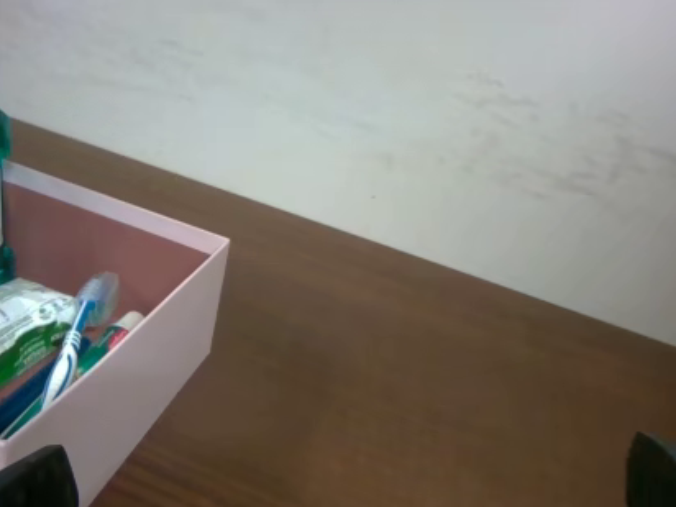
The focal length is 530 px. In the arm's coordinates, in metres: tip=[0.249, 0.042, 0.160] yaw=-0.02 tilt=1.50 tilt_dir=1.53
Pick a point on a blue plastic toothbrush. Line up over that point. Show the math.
Blue plastic toothbrush: at (95, 297)
Where the gripper would land: below the image
Gap right in the image ≈ -0.121 m
Gap up in the image ≈ 0.227 m
Image right, in the arm's axes = (cos(yaw), sin(yaw)) = (cos(-0.02), sin(-0.02)) = (1.000, -0.020)
Image up, in the arm's axes = (-sin(yaw), cos(yaw)) = (0.020, 1.000)
Move = gap right × image right + gap up × image up = -0.121 × (1.000, -0.020) + 0.227 × (0.020, 1.000) = (-0.116, 0.229) m
New position = tip + move = (0.249, 0.042) + (-0.116, 0.229) = (0.133, 0.271) m
Distance to move = √((-0.116)² + 0.229²) = 0.257 m
Lined up already (within 0.02 m)? 0.257 ≥ 0.02, so no
